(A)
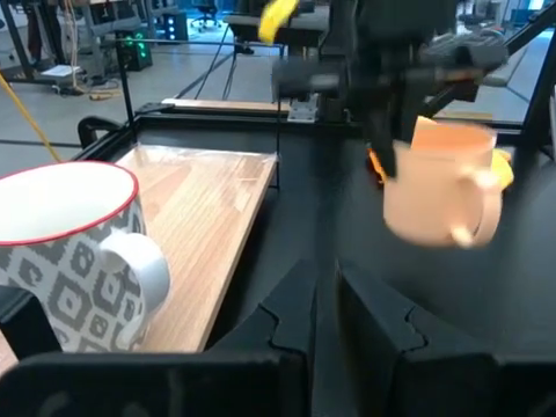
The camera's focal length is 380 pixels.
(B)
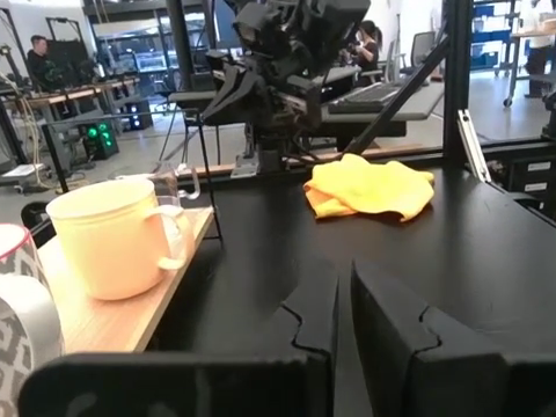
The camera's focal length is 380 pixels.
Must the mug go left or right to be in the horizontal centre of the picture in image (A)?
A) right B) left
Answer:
B
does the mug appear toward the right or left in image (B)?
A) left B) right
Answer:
A
